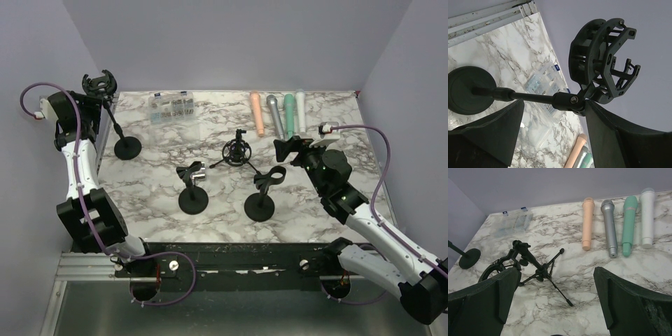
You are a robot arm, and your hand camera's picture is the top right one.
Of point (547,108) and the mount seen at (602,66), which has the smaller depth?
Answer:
The mount seen at (602,66)
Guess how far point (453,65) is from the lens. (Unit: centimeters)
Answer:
28.3 cm
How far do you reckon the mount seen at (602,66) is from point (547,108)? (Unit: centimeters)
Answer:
40.9 cm
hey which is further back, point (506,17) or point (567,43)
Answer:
Point (567,43)
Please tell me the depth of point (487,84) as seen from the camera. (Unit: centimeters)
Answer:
32.6 cm
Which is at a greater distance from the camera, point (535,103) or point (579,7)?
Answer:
Point (535,103)
